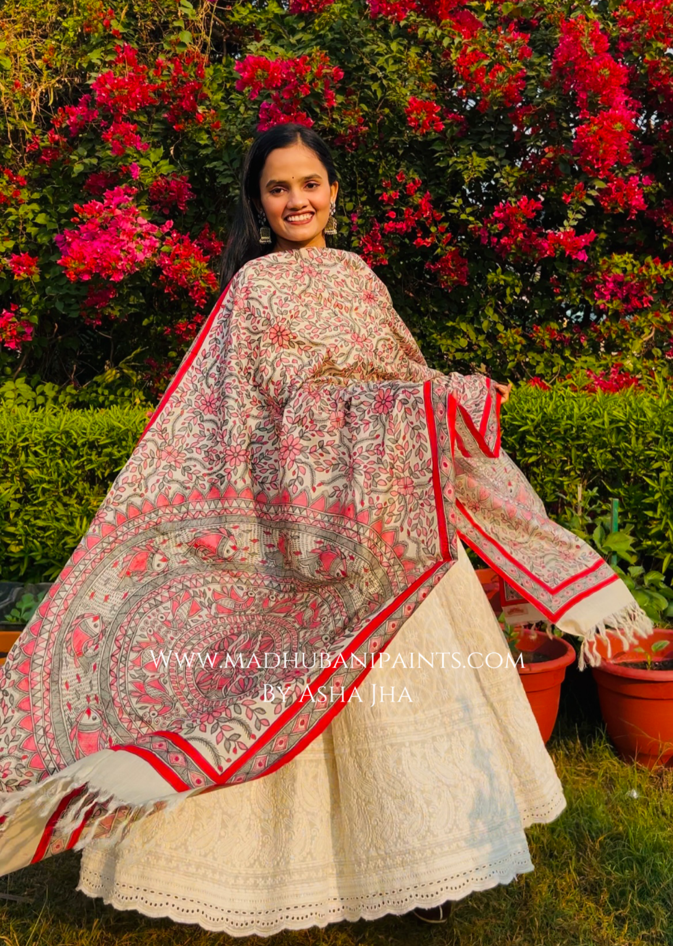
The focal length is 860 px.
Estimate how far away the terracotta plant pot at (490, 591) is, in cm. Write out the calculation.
Opposite edges: (477, 569), (498, 614)
Actual size ≈ 19.5 cm
Apparent size = √((498 − 477)² + (614 − 569)²) = 50 px
Distance = focal length × actual size ÷ apparent size = 860 × 19.5 ÷ 50 = 335.4 cm
